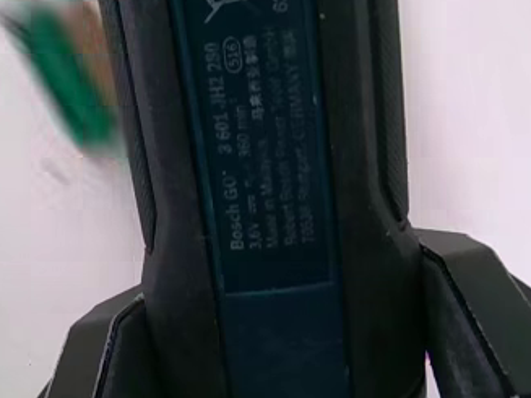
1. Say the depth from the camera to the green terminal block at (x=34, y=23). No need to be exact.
about 0.17 metres
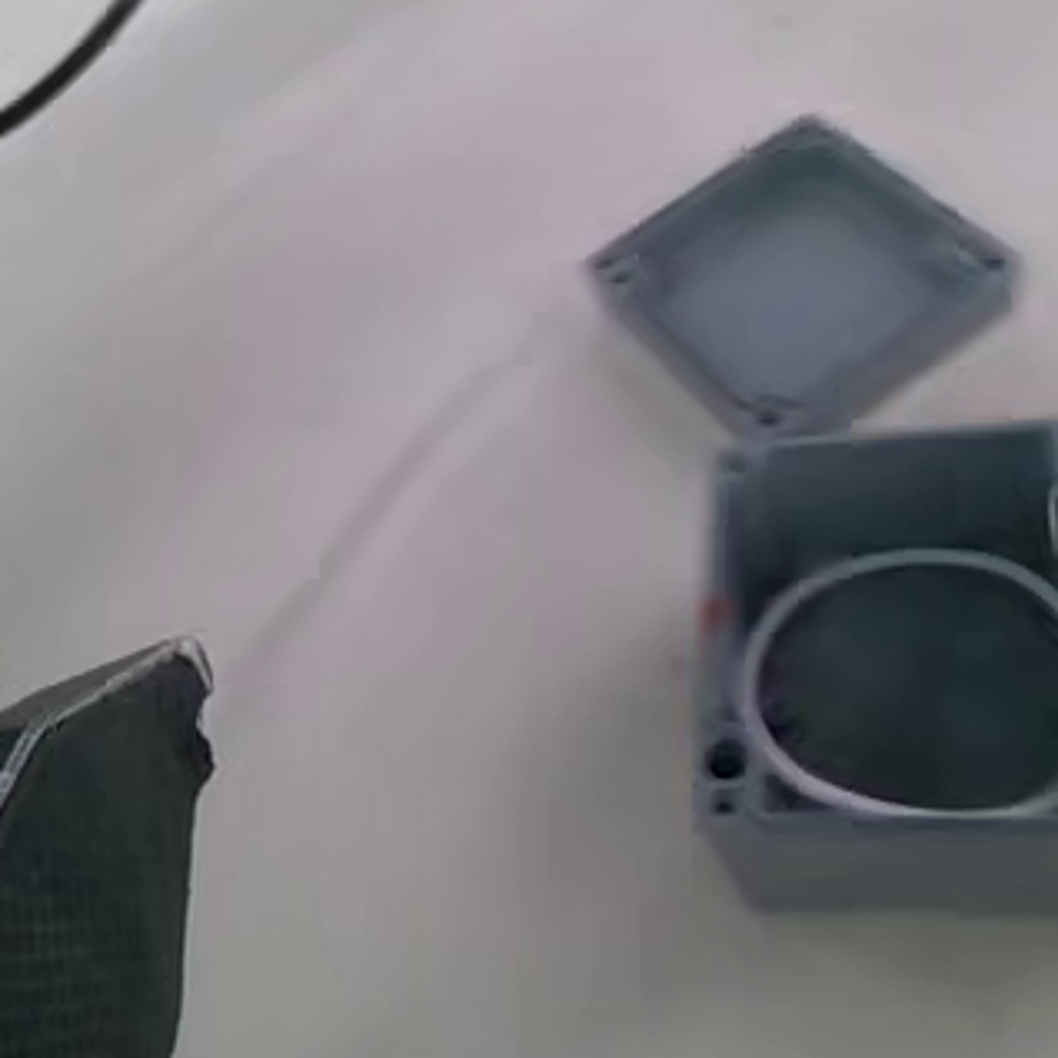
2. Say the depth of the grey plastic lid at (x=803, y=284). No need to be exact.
about 0.30 metres
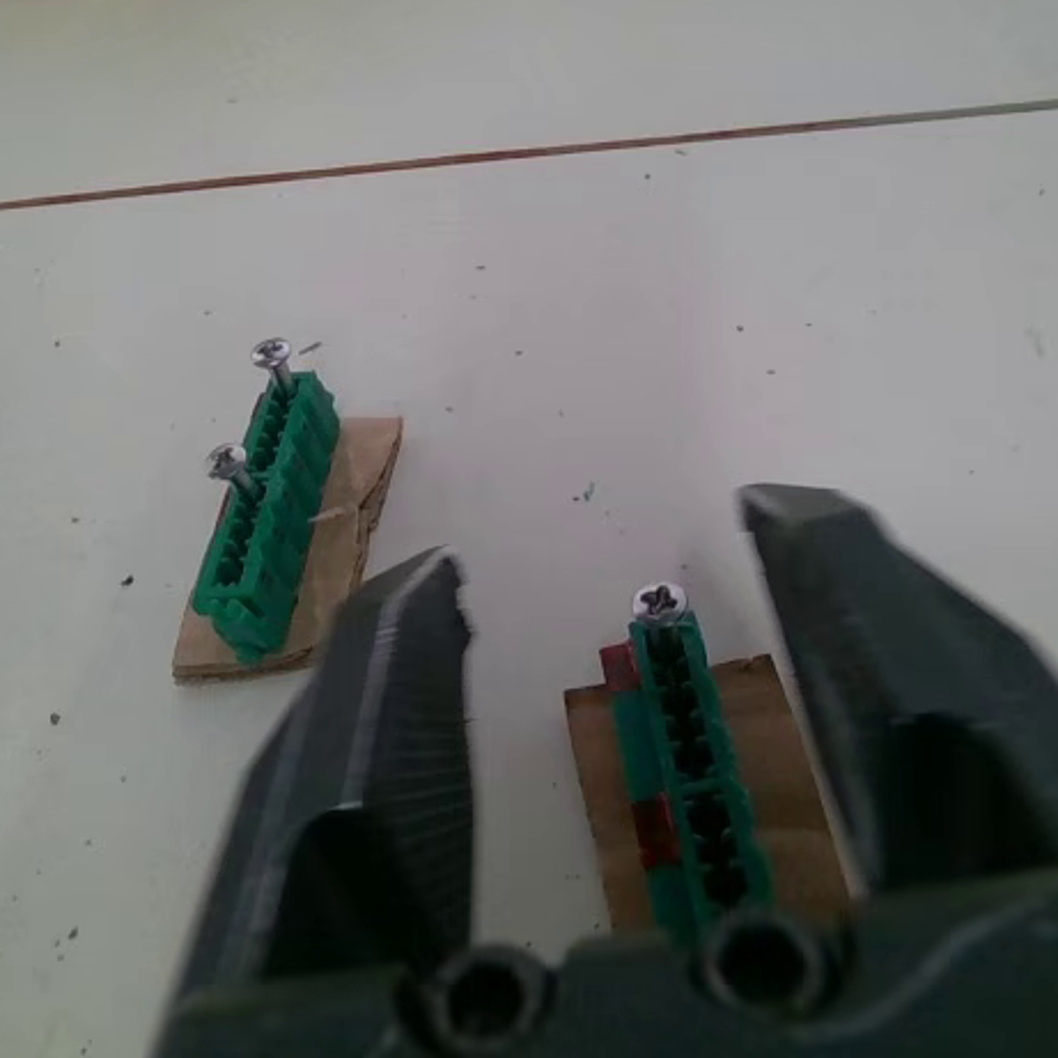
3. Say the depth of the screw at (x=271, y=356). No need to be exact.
about 0.14 metres
